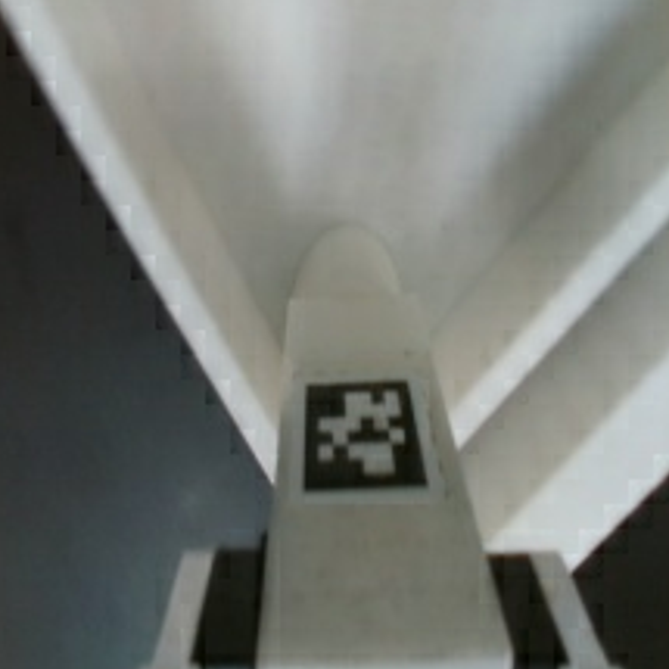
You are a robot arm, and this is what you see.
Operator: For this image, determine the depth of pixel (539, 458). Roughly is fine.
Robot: 141 millimetres.
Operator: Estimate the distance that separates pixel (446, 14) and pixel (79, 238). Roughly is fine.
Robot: 108 millimetres.
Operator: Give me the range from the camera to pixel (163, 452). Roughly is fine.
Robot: 160 millimetres.
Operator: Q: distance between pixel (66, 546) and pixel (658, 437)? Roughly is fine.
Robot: 182 millimetres.
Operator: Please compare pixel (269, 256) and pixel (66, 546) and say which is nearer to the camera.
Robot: Pixel (269, 256).
